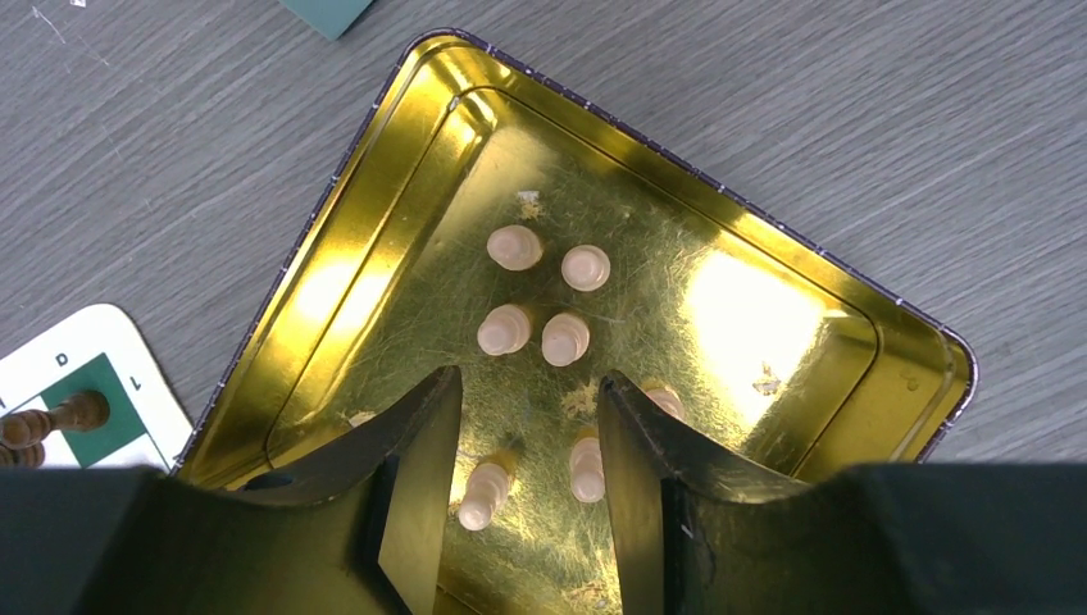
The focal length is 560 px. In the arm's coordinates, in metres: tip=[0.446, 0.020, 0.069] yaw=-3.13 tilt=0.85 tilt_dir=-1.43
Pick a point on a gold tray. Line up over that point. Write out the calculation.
Gold tray: pixel (821, 377)
Where the gripper would land: (547, 360)
Gap right in the picture ≈ 0.093 m
Gap up in the picture ≈ -0.005 m
Picture right, in the arm's axes = (cos(yaw), sin(yaw)) = (cos(-3.13), sin(-3.13)) = (-1.000, -0.012)
Picture up, in the arm's axes = (-sin(yaw), cos(yaw)) = (0.012, -1.000)
Move = gap right × picture right + gap up × picture up = 0.093 × (-1.000, -0.012) + (-0.005) × (0.012, -1.000) = (-0.093, 0.004) m
Target = tip + move = (0.446, 0.020) + (-0.093, 0.004) = (0.353, 0.024) m
Length of the move = √((-0.093)² + 0.004²) = 0.093 m
Lined up before the move (within 0.02 m)? 0.093 ≥ 0.02, so no
